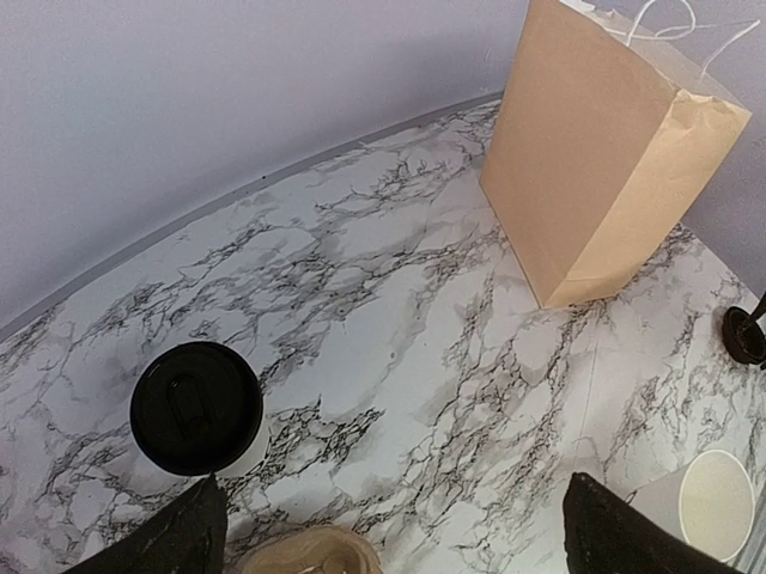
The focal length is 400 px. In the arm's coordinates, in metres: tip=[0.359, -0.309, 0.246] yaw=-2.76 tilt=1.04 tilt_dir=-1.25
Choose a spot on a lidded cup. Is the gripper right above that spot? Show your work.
Lidded cup: pixel (195, 407)
Going straight down, the gripper lands at: (368, 529)
Error right in the picture ≈ -0.107 m
Error up in the picture ≈ 0.059 m
Picture right, in the arm's axes = (cos(yaw), sin(yaw)) = (cos(-2.76), sin(-2.76)) = (-0.928, -0.372)
Picture up, in the arm's axes = (-sin(yaw), cos(yaw)) = (0.372, -0.928)
Move = error right * picture right + error up * picture up = -0.107 * (-0.928, -0.372) + 0.059 * (0.372, -0.928) = (0.121, -0.015) m
Target = tip + move = (0.359, -0.309) + (0.121, -0.015) = (0.480, -0.324) m
Distance to move = sqrt(0.121^2 + (-0.015)^2) = 0.122 m
Lined up (within 0.02 m)? 0.122 >= 0.02, so no
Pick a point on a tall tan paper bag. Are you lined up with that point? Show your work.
Tall tan paper bag: pixel (606, 156)
Going straight down, the gripper lands at: (368, 529)
Error right in the picture ≈ 0.181 m
Error up in the picture ≈ 0.243 m
Picture right, in the arm's axes = (cos(yaw), sin(yaw)) = (cos(-2.76), sin(-2.76)) = (-0.928, -0.372)
Picture up, in the arm's axes = (-sin(yaw), cos(yaw)) = (0.372, -0.928)
Move = error right * picture right + error up * picture up = 0.181 * (-0.928, -0.372) + 0.243 * (0.372, -0.928) = (-0.078, -0.293) m
Target = tip + move = (0.359, -0.309) + (-0.078, -0.293) = (0.281, -0.602) m
Distance to move = sqrt((-0.078)^2 + (-0.293)^2) = 0.303 m
Lined up (within 0.02 m)? 0.303 >= 0.02, so no
